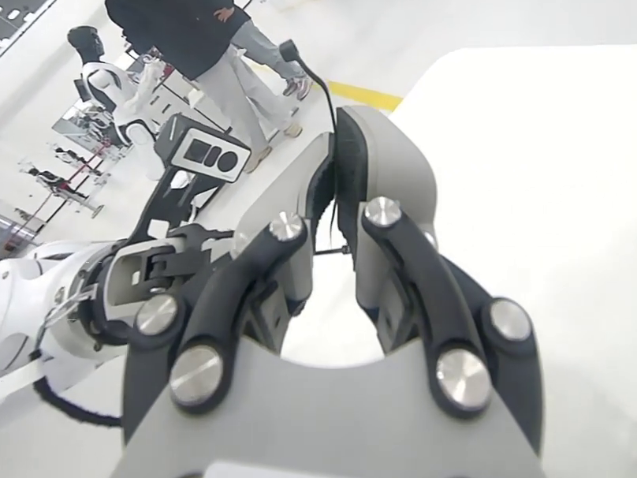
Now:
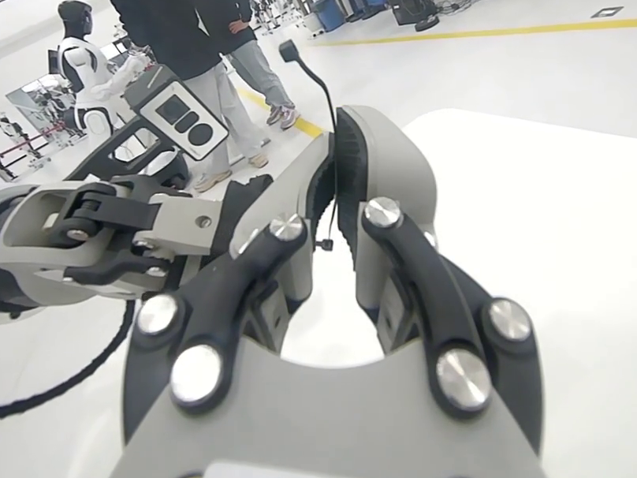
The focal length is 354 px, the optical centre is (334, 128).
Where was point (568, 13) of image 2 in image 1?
out of view
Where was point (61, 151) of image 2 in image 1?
[116, 164]
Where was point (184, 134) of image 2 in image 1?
[213, 166]
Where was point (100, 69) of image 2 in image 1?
[124, 84]
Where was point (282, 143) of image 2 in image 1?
[307, 110]
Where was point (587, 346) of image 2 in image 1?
[612, 262]
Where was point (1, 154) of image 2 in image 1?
[68, 181]
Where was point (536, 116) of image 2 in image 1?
[559, 14]
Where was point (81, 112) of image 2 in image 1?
[122, 128]
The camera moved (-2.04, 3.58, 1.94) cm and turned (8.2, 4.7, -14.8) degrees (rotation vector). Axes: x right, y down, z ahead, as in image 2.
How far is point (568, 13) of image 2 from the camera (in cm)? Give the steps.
Same point in image 1: out of view, so can't triangulate
Estimated depth ≈ 231.5 cm
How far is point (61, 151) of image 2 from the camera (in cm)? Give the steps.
Same point in image 1: (116, 164)
Lens distortion: small
Without the rotation = (116, 164) rotated by (-8.2, -4.7, 14.8) degrees = (62, 154)
Disparity in y = 154 - 151 = 3 px, too small to triangulate
Estimated depth ≈ 476.8 cm
